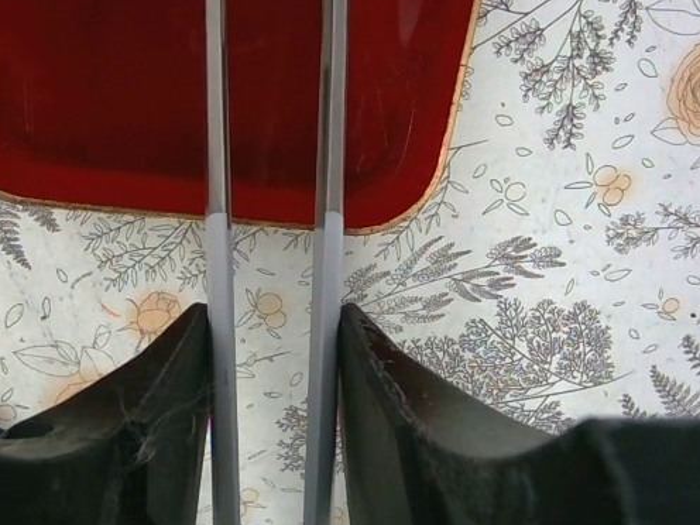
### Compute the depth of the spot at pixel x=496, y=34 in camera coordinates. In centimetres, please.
The spot at pixel x=496, y=34 sits about 22.2cm away.

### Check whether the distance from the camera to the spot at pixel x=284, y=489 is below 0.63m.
yes

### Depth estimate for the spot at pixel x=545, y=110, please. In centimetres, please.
Depth: 23.7cm.

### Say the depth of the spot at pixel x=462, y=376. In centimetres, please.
27.6cm.

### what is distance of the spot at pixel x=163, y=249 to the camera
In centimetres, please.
22.7cm, roughly.

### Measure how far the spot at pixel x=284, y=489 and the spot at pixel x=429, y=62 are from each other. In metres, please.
Just about 0.195m.

